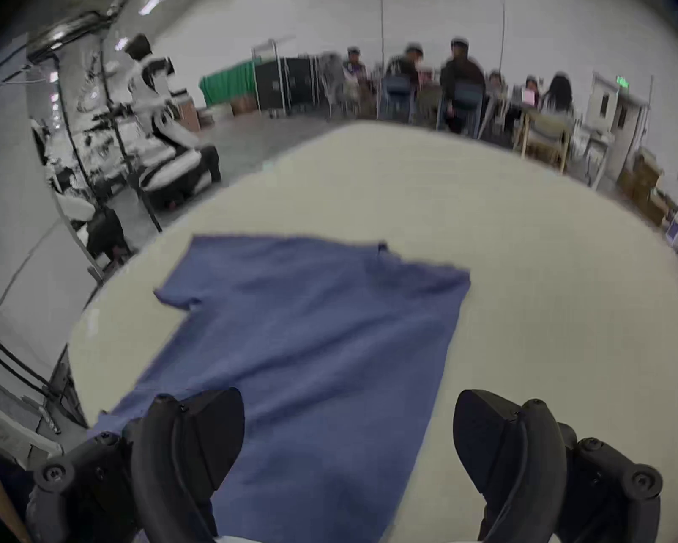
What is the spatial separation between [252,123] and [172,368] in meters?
5.346

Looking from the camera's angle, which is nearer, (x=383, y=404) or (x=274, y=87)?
(x=383, y=404)

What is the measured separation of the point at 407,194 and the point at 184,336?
0.517 m

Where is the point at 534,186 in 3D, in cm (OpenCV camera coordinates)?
(63.3, -29.0, 58.6)

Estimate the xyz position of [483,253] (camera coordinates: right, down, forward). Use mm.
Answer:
(253, -34, 373)

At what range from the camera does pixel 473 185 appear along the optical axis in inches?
22.03

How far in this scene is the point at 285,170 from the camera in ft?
2.242

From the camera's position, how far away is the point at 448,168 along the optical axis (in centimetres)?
64.4

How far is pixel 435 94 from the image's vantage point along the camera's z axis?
8.173 feet

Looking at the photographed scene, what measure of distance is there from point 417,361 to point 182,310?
0.354m

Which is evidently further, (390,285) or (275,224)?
(275,224)

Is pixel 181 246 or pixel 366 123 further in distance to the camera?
pixel 366 123

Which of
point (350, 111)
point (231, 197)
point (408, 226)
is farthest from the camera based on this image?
point (350, 111)

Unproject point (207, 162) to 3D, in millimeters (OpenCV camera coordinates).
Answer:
(-1125, -939, 1740)

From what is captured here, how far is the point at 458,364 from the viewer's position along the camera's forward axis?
0.245 metres

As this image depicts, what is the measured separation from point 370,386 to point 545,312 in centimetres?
29.3

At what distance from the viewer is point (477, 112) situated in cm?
199.5

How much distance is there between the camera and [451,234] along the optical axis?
413mm

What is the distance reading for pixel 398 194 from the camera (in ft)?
1.732

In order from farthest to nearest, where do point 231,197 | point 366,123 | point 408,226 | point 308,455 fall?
1. point 366,123
2. point 231,197
3. point 408,226
4. point 308,455

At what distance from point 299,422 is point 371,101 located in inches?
163.53

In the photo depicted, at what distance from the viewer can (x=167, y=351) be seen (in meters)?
0.264

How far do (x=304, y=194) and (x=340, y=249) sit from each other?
0.258 meters
